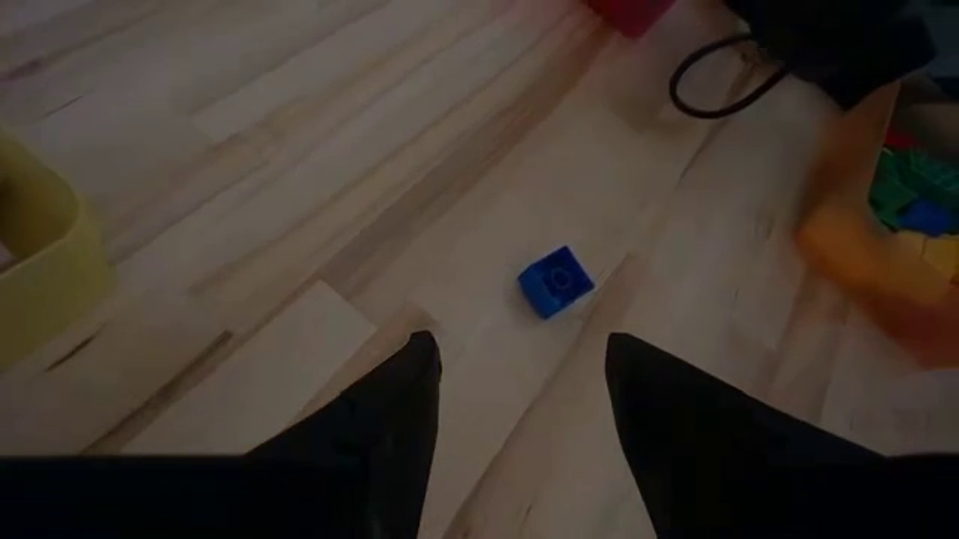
gripper has to go right for the wooden plank at (65, 404)? (Y/N)

N

Is the fingertip distance to the small blue studded brick at (555, 279) shorter than 11 cm? (Y/N)

N

Tell me whether the jaws would still fall short of the wooden plank at (65, 404) once pushed 18 cm along their axis. (Y/N)

N

